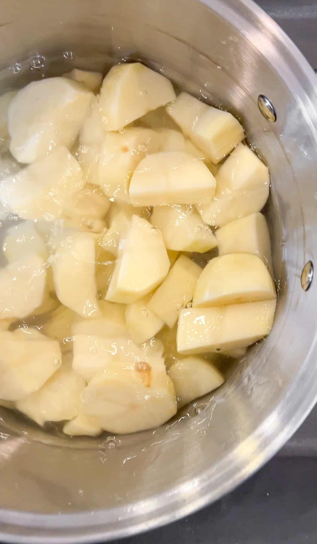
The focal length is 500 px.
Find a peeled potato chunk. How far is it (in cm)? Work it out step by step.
Pixel: (223, 327)
Opposite edges: (177, 336), (273, 316)
Size in the image = sqrt((273 - 177)^2 + (336 - 316)^2) = 98 px
Actual size: about 4.8 cm
Distance = focal length * actual size / size in the image = 500 * 4.8 / 98 = 24.5 cm
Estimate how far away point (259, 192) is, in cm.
26.6
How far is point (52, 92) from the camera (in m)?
0.264
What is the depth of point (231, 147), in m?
0.270
